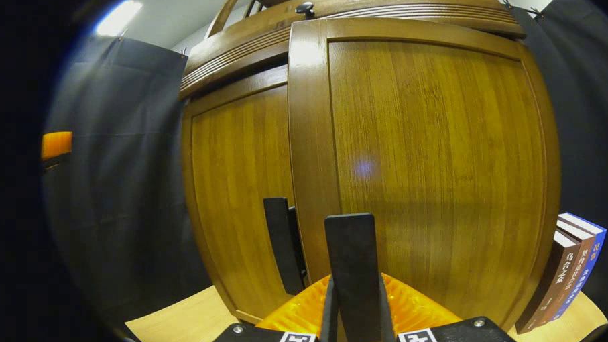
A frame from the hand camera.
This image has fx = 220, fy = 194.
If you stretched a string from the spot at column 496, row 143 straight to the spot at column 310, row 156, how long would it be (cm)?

17

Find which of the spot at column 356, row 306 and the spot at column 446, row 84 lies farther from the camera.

spot at column 446, row 84

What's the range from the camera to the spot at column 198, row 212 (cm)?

27

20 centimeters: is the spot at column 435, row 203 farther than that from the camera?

No.

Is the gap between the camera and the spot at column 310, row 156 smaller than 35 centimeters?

Yes.

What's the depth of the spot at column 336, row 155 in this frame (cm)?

16

